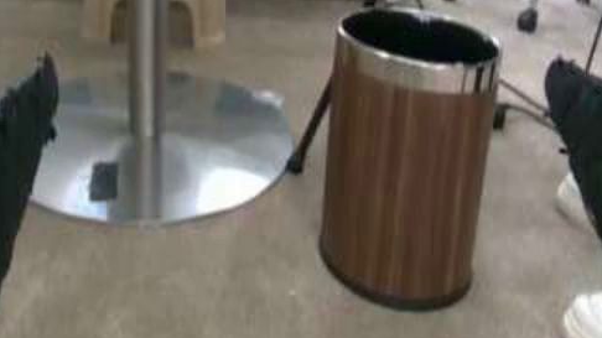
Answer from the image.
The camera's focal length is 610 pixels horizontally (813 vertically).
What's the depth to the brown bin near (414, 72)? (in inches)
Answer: 27.4
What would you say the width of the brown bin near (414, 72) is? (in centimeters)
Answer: 19.4
